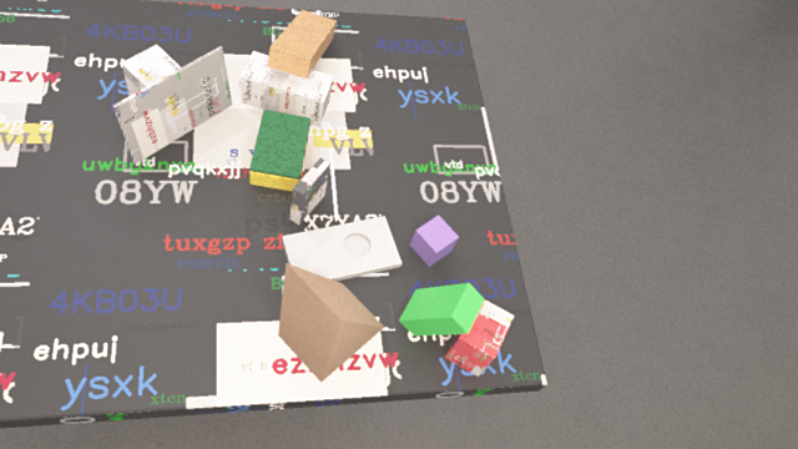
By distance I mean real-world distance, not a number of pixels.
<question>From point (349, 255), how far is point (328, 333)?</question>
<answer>185 mm</answer>
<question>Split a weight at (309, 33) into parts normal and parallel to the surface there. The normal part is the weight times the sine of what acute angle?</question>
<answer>66 deg</answer>
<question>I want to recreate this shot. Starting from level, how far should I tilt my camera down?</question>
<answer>58 deg</answer>
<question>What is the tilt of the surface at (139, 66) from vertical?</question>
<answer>89 deg</answer>
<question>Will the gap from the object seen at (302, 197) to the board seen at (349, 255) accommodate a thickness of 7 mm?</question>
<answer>yes</answer>
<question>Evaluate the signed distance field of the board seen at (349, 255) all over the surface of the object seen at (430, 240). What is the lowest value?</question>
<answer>20 mm</answer>
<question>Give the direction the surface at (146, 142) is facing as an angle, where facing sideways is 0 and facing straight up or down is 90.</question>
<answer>10 deg</answer>
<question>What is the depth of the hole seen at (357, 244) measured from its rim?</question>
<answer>7 mm</answer>
